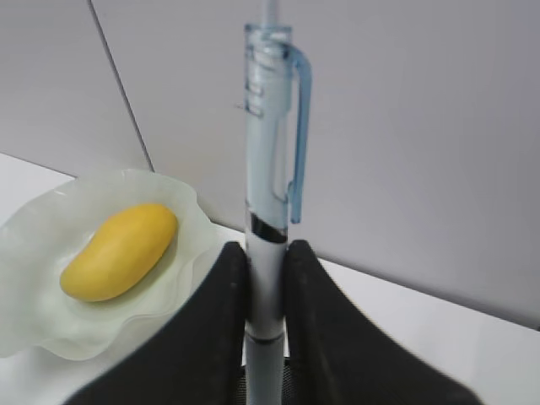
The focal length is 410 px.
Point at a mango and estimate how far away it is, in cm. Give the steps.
Pixel: (130, 242)
Opposite edges: (82, 299), (160, 205)
Span in pixels = √((160 - 82)² + (299 - 205)²) = 122 px
Physical span ≈ 11.8 cm
Distance from the camera = focal length · physical span / span in pixels = 410 · 11.8 / 122 = 39.7 cm
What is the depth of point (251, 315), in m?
0.11
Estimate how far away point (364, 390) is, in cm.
5.7
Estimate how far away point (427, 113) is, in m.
0.27
